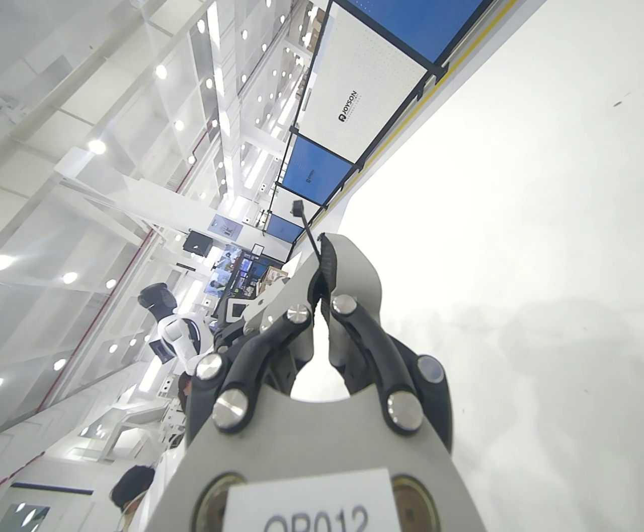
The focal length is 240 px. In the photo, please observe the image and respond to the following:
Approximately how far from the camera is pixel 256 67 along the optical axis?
6.359 m

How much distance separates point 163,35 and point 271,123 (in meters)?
2.799

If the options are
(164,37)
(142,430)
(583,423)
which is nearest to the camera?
(583,423)

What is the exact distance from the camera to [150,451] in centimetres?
546.8

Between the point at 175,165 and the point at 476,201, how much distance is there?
7269mm

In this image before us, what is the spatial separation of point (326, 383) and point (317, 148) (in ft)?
9.971

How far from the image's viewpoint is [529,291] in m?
0.160

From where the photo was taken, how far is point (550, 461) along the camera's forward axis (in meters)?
0.117

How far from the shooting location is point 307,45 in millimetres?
6566

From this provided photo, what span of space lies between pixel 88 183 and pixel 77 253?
182.7 centimetres

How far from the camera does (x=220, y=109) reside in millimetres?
5899

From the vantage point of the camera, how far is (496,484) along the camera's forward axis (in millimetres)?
132

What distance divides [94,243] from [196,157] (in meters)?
3.189

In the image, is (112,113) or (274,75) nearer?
(112,113)

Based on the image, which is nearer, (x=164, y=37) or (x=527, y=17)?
(x=527, y=17)

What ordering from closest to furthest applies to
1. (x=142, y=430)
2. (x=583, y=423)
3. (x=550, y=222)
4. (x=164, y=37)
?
(x=583, y=423) → (x=550, y=222) → (x=164, y=37) → (x=142, y=430)

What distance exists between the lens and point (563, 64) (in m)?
0.205

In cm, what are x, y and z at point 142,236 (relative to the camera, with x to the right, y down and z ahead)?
(-484.7, -43.7, 587.7)

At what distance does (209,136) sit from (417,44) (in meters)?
6.299

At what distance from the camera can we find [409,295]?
273 millimetres

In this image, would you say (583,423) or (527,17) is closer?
(583,423)

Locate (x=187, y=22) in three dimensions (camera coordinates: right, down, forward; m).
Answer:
(-2.693, -4.430, 4.321)

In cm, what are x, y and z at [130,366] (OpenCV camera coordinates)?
(-554.5, 318.4, 627.2)
